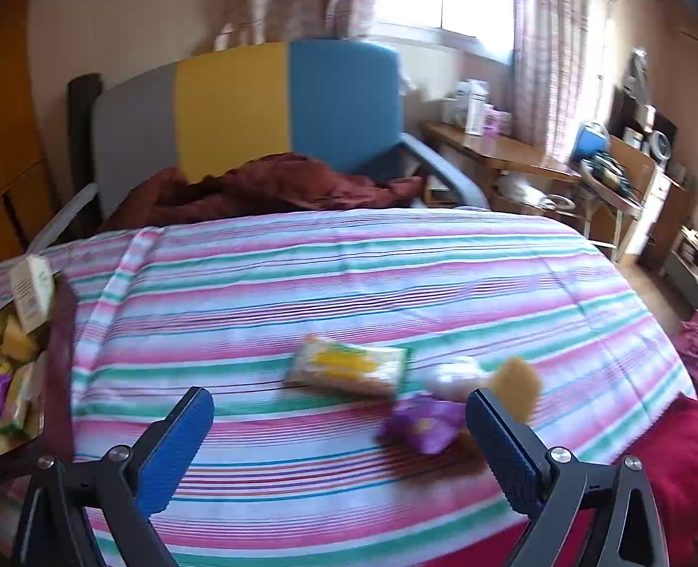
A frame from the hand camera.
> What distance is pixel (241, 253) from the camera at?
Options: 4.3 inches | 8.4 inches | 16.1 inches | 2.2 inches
16.1 inches
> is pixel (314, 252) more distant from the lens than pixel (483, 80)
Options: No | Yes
No
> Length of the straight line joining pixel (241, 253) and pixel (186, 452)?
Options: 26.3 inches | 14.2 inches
14.2 inches
